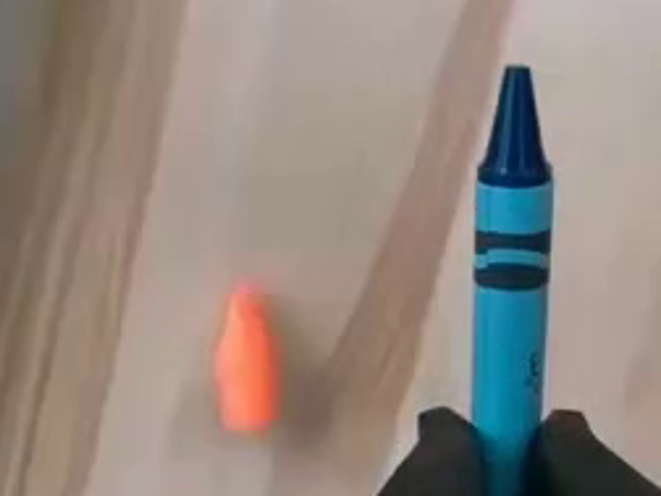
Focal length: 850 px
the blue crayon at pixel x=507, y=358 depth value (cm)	9
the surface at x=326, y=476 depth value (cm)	16
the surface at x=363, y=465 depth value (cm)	16
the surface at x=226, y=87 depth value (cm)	16
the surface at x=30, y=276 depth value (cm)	16
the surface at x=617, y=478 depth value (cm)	8
